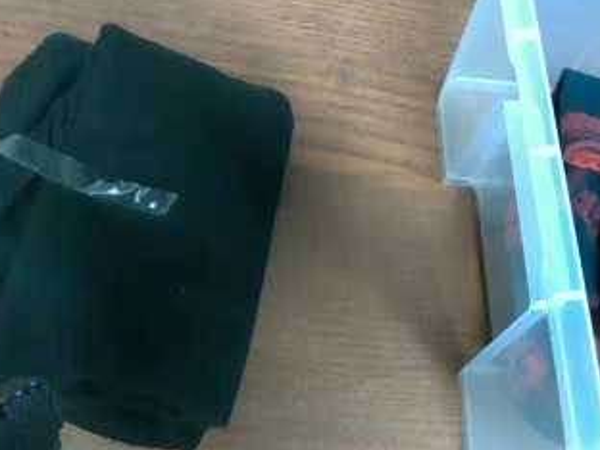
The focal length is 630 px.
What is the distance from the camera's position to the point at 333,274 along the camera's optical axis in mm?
323

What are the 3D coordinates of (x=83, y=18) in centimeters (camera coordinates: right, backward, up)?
(-12.4, -36.1, 11.9)

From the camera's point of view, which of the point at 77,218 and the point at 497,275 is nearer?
the point at 77,218

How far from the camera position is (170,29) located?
36.6cm

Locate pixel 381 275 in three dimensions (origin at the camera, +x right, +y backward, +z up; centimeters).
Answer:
(4.3, -32.6, -2.6)

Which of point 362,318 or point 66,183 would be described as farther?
point 362,318

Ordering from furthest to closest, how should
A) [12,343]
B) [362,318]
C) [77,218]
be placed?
[362,318], [77,218], [12,343]

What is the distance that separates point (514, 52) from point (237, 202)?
0.136 m

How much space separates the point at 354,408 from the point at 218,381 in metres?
0.075

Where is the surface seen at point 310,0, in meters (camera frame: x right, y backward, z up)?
(0.007, -0.388, 0.142)

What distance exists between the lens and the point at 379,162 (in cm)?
35.1

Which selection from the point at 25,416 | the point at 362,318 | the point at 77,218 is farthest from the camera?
the point at 362,318

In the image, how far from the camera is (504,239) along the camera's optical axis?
0.338m

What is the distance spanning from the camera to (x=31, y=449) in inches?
3.65

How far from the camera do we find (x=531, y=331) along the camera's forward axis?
0.215m

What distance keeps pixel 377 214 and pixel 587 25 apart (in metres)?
0.153

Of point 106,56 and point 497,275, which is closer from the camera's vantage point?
point 106,56

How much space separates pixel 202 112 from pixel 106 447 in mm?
154

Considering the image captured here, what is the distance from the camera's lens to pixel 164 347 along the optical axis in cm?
25.5

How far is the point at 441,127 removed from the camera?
36.4 cm

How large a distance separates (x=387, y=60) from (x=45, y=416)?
32.3cm

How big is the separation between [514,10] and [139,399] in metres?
0.206

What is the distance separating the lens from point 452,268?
0.333 metres
